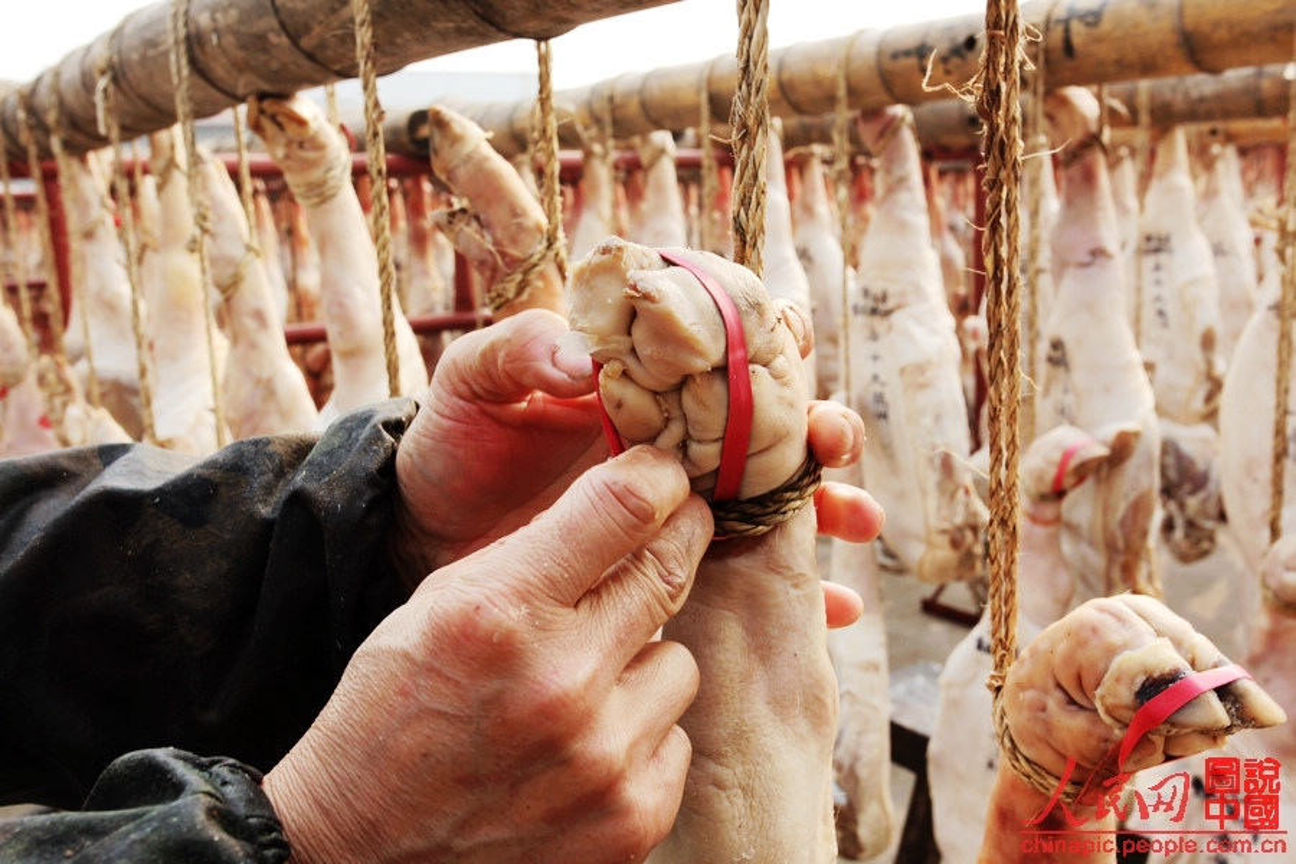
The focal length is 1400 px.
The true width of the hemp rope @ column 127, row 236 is 0.01 m.
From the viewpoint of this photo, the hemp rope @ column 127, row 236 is 1.22 m away.
